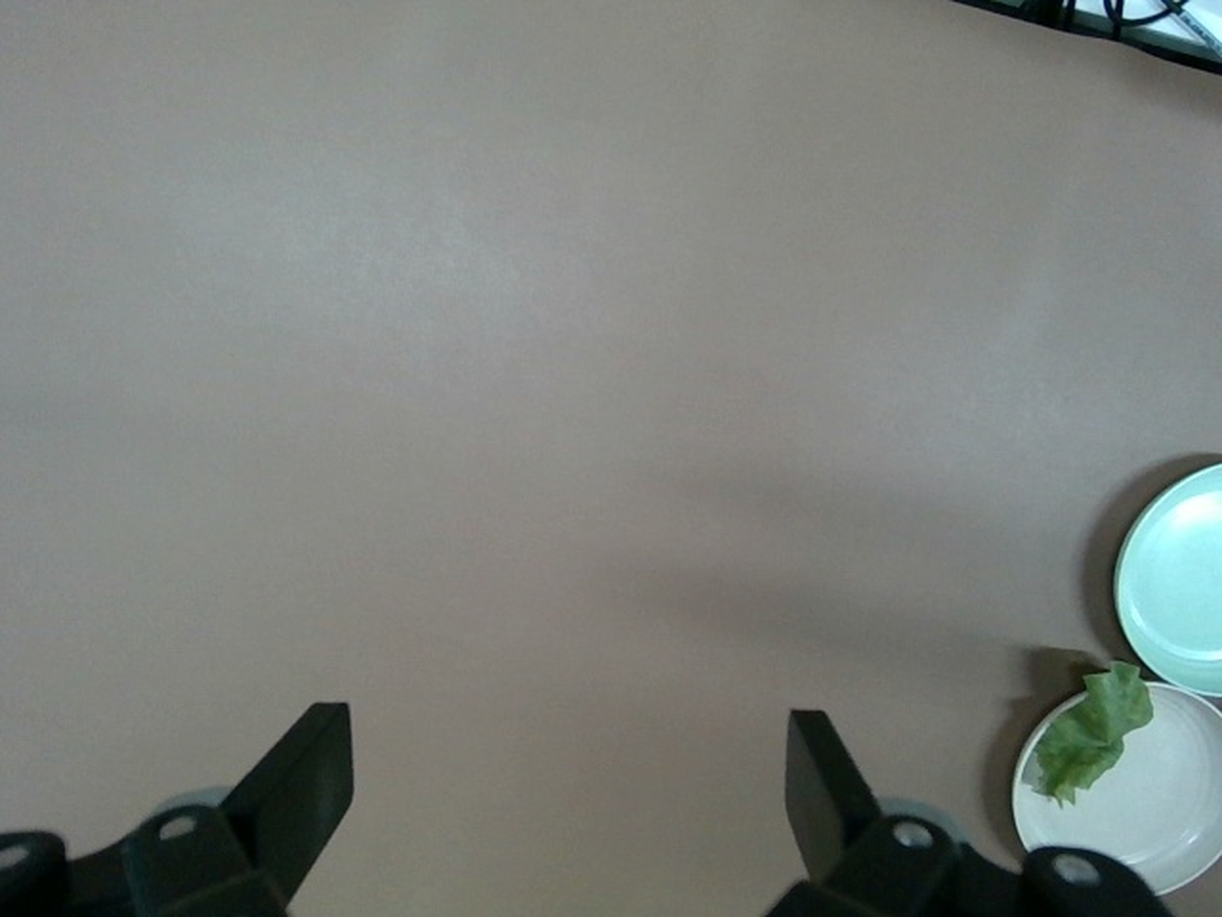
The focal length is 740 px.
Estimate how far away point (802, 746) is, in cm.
13.4
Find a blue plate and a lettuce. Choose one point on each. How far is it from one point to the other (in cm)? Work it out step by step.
Blue plate: at (1169, 568), depth ≈ 60.2 cm
Lettuce: at (1079, 746), depth ≈ 58.8 cm
Offset in the image plane ≈ 16.3 cm
Depth offset = 60.2 - 58.8 = 1.4 cm
Total distance = √(offset in the image plane² + depth offset²) = √(16.3² + 1.4²) = 16.4 cm
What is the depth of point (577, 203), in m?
0.574
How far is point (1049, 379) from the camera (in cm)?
59.3
